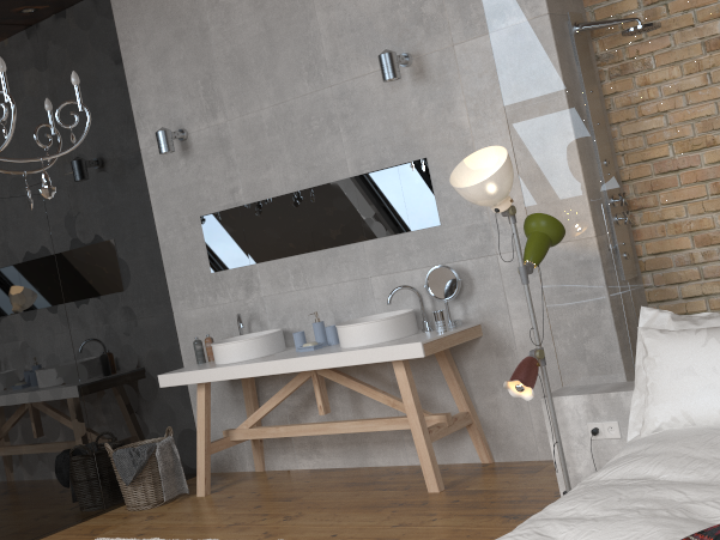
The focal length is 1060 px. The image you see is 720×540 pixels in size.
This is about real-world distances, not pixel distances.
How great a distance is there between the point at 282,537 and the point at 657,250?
224 cm

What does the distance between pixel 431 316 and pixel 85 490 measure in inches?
94.4

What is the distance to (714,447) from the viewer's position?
3442 millimetres

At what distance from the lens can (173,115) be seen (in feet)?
22.8

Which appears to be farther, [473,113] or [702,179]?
[473,113]

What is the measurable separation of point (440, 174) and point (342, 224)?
2.48 ft

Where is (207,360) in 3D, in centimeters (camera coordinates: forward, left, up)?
(685, 98, -58)

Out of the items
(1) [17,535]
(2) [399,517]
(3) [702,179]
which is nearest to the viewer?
(3) [702,179]

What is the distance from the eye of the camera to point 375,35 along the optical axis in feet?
19.2

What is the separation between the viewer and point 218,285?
22.7 feet

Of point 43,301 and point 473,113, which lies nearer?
point 473,113

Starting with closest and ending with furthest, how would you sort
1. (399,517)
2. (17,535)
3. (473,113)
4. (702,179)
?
(702,179), (399,517), (473,113), (17,535)

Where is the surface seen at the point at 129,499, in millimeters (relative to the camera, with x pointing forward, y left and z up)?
(6462, 1382, -1379)

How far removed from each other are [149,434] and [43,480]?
821 mm

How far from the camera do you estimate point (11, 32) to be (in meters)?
6.53

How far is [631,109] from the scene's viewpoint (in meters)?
4.36

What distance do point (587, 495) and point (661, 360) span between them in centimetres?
77

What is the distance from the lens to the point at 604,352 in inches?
181

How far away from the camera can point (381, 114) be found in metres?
5.92

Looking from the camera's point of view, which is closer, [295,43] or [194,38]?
[295,43]

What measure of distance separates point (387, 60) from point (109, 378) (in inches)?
108

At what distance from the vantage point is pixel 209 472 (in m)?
6.50

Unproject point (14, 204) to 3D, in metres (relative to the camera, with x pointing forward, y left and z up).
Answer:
(6.39, 2.08, 0.40)
